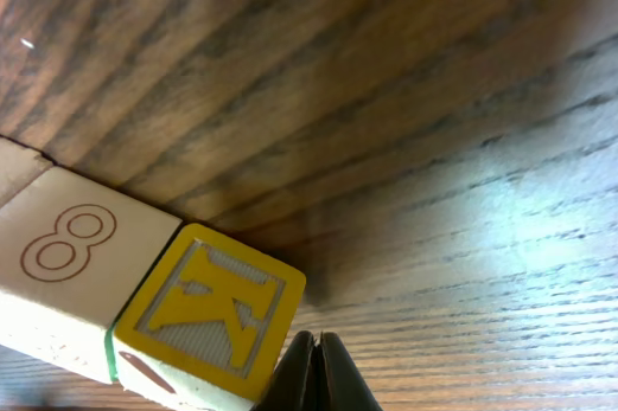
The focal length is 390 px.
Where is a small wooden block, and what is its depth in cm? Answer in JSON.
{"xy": [205, 319], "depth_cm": 7.4}
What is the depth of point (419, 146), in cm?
6.2
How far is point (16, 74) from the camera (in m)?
0.070
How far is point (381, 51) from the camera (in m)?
0.054
